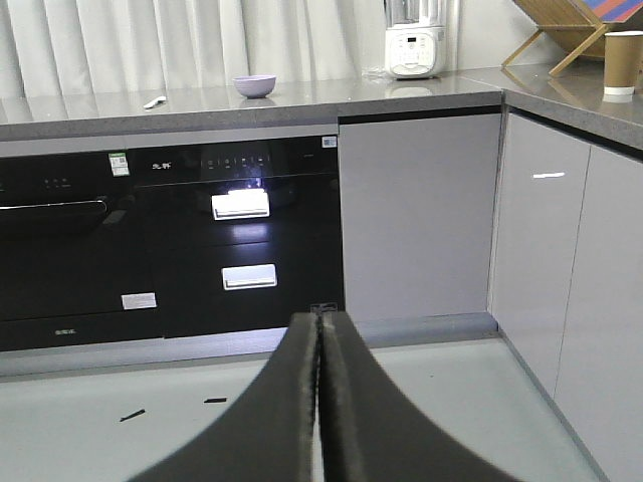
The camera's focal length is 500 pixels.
In this image, the depth of the point at (524, 94) is roughly 4.2 ft.
Judging by eye, the point at (162, 348) is 5.4 ft from the camera.
The scene depth at the point at (532, 131) is 4.1 ft.
The camera's distance to the point at (292, 106) comes out to 4.4 ft.
The point at (23, 255) has a depth from the camera of 4.9 ft.
In the real scene, the point at (23, 255) and the point at (524, 94) are separated by 4.7 ft, point to point.
